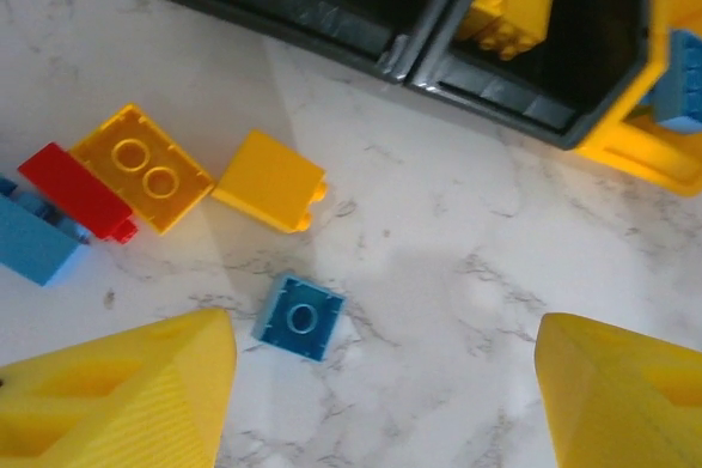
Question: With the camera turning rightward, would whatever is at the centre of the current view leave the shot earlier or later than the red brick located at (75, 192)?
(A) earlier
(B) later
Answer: (B)

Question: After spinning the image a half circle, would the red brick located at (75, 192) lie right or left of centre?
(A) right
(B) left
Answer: (A)

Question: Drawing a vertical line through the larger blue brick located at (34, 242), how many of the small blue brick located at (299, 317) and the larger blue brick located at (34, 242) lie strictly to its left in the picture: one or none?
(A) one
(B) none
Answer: (B)

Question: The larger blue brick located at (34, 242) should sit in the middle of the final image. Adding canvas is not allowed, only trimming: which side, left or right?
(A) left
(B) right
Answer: (B)

